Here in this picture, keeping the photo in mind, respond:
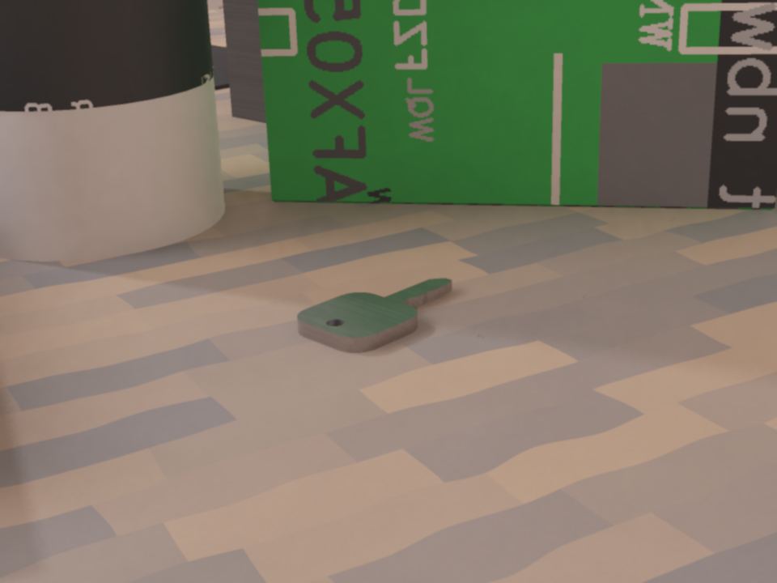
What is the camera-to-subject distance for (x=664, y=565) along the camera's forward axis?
17.2 centimetres

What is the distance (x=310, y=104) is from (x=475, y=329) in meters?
0.112

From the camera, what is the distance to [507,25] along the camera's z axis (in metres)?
0.322

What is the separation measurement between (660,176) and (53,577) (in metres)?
0.215

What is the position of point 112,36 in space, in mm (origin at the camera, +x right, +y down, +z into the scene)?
(-69, -64, 292)

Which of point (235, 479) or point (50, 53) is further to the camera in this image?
point (50, 53)

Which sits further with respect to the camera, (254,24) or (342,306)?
(254,24)

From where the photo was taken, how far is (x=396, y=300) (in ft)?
0.874

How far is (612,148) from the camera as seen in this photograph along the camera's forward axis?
0.330 m

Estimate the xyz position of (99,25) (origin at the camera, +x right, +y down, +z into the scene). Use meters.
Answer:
(-0.072, -0.066, 0.290)

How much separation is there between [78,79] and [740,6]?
0.174 meters

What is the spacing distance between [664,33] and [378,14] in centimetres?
7.9

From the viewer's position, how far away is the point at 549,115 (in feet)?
1.081

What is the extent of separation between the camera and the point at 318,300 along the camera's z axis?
0.276 meters

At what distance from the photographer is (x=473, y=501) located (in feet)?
0.624

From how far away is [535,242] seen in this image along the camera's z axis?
0.310 m

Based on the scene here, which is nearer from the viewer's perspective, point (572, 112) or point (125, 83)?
point (125, 83)

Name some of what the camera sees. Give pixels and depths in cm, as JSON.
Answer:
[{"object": "key", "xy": [368, 317], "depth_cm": 25.6}]
